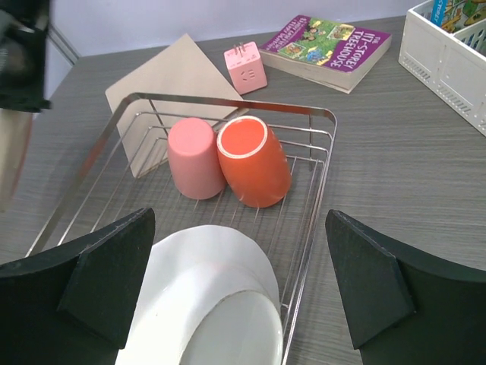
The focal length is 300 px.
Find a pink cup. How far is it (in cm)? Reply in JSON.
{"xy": [196, 171], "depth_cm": 36.0}
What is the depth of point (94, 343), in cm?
9.1
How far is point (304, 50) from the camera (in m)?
0.527
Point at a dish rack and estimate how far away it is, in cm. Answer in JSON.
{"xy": [103, 193], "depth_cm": 52.0}
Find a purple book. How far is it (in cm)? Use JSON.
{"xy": [331, 45], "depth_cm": 51.6}
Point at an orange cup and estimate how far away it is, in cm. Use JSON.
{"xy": [254, 163], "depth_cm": 32.0}
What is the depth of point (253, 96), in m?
0.542
